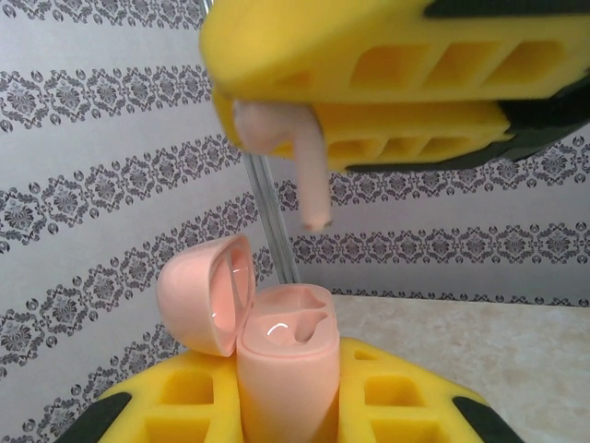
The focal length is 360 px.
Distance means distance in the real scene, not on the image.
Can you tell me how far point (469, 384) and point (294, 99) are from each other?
0.50 m

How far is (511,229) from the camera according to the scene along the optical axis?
60.1 cm

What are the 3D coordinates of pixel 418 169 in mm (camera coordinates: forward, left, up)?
(98, -35, 15)

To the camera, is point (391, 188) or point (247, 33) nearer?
point (247, 33)

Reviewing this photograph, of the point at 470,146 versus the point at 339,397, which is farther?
the point at 470,146

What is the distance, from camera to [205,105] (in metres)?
0.71

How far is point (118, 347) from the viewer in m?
0.54

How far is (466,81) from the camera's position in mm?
60

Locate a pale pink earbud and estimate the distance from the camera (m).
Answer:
(312,176), 0.067 m

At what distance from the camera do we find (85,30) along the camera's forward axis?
524mm

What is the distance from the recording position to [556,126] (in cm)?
8.1

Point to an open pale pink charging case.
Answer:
[284, 370]

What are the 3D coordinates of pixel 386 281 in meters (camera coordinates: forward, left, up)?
(0.760, -0.205, -0.118)

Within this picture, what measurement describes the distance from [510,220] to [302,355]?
64.8 cm

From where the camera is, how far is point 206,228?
0.70 m

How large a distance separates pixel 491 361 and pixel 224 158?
22.77 inches

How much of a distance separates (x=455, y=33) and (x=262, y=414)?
68 millimetres

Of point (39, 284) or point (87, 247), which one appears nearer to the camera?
point (39, 284)

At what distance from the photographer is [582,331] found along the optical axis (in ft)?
1.58
